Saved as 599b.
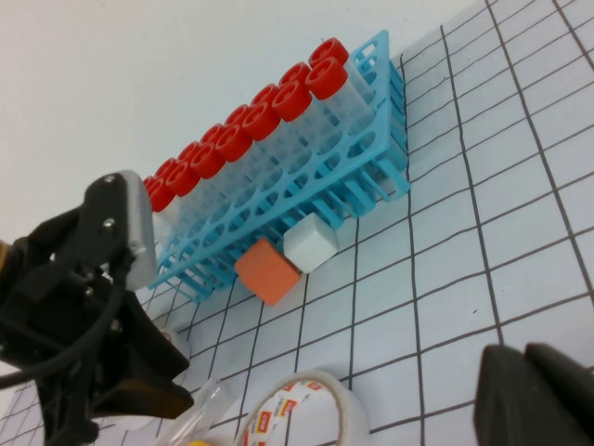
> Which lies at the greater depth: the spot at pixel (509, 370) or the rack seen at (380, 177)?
the rack seen at (380, 177)
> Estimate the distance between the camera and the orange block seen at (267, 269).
432 mm
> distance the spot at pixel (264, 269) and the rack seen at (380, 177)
117 mm
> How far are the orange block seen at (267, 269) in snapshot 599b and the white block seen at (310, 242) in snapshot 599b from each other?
40 mm
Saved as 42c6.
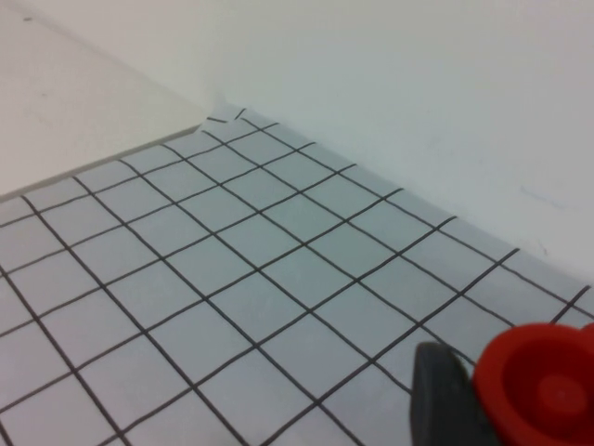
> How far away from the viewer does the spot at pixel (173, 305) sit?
324 mm
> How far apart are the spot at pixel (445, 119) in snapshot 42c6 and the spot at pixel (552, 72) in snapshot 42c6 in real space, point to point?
72 mm
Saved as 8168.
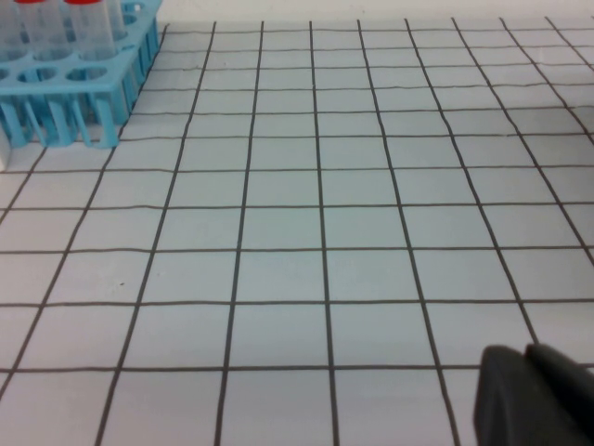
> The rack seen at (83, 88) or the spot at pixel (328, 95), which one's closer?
the rack seen at (83, 88)
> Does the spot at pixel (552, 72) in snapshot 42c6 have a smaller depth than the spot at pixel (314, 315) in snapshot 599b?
yep
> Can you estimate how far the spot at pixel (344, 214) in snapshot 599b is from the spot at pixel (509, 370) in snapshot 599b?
357 mm
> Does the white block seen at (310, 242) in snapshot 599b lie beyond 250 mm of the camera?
yep
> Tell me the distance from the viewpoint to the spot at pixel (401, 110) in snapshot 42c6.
382 mm
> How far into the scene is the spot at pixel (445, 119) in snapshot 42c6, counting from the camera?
361 mm
